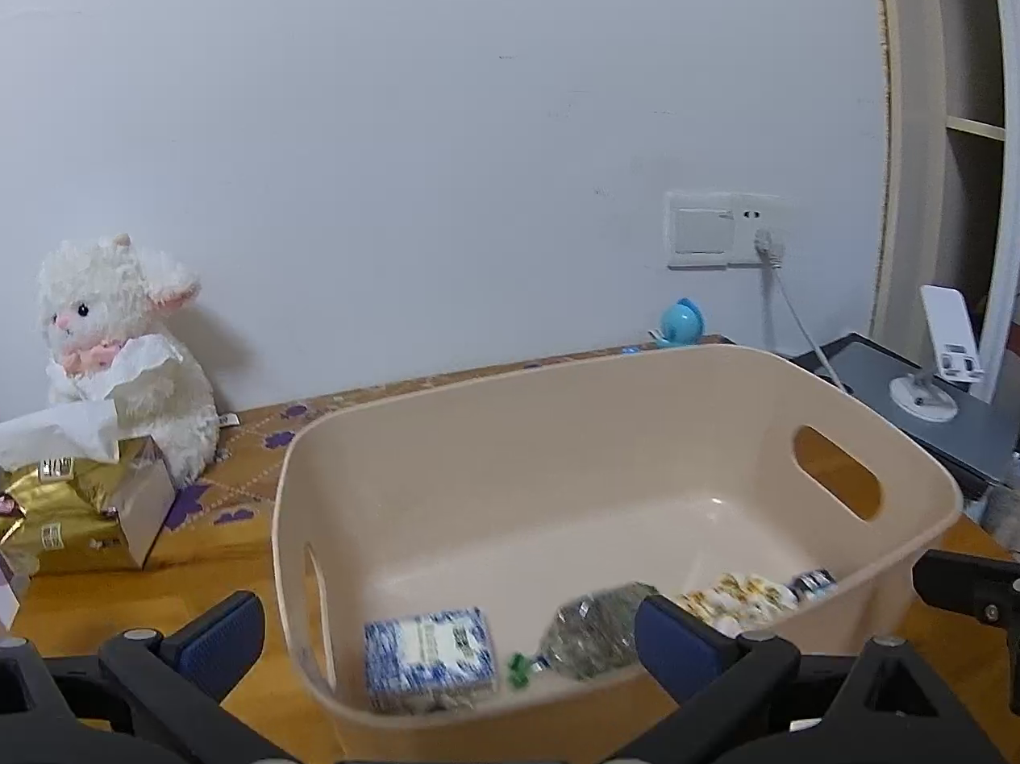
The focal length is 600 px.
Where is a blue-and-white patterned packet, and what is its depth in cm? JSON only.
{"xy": [426, 662], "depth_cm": 28.1}
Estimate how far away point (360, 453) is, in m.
0.323
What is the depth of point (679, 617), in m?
0.119
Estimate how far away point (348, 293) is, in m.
0.571
